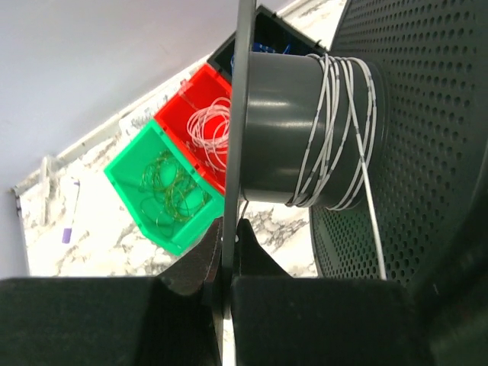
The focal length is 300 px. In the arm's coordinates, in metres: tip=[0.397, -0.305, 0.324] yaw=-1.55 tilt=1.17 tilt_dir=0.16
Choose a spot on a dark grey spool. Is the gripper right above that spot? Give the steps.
Dark grey spool: at (279, 130)
Going straight down, the gripper lands at: (307, 253)
Error right in the image ≈ 0.027 m (measured in the arm's xy plane; from this camera angle, the point appears left of the landing spot)
Error up in the image ≈ 0.042 m
Image right, in the arm's axes = (cos(yaw), sin(yaw)) = (cos(-1.55), sin(-1.55)) = (0.021, -1.000)
Image up, in the arm's axes = (-sin(yaw), cos(yaw)) = (1.000, 0.021)
Move = error right × image right + error up × image up = 0.027 × (0.021, -1.000) + 0.042 × (1.000, 0.021) = (0.043, -0.026) m
Goal = tip + move = (0.397, -0.305) + (0.043, -0.026) = (0.440, -0.331) m
Distance to move = √(0.043² + (-0.026)²) = 0.050 m
Lined up (within 0.02 m)? 0.050 ≥ 0.02, so no
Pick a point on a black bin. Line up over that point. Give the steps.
Black bin: at (268, 30)
Going straight down, the gripper lands at: (307, 253)
Error right in the image ≈ -0.035 m
Error up in the image ≈ 0.337 m
Image right, in the arm's axes = (cos(yaw), sin(yaw)) = (cos(-1.55), sin(-1.55)) = (0.021, -1.000)
Image up, in the arm's axes = (-sin(yaw), cos(yaw)) = (1.000, 0.021)
Move = error right × image right + error up × image up = -0.035 × (0.021, -1.000) + 0.337 × (1.000, 0.021) = (0.336, 0.042) m
Goal = tip + move = (0.397, -0.305) + (0.336, 0.042) = (0.733, -0.263) m
Distance to move = √(0.336² + 0.042²) = 0.339 m
Lined up before moving (within 0.02 m)? 0.339 ≥ 0.02, so no
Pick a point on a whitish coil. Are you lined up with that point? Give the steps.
Whitish coil: at (210, 126)
Going straight down, the gripper lands at: (307, 253)
Error right in the image ≈ -0.155 m
Error up in the image ≈ 0.217 m
Image right, in the arm's axes = (cos(yaw), sin(yaw)) = (cos(-1.55), sin(-1.55)) = (0.021, -1.000)
Image up, in the arm's axes = (-sin(yaw), cos(yaw)) = (1.000, 0.021)
Move = error right × image right + error up × image up = -0.155 × (0.021, -1.000) + 0.217 × (1.000, 0.021) = (0.214, 0.160) m
Goal = tip + move = (0.397, -0.305) + (0.214, 0.160) = (0.611, -0.145) m
Distance to move = √(0.214² + 0.160²) = 0.267 m
Lined up (within 0.02 m)? 0.267 ≥ 0.02, so no
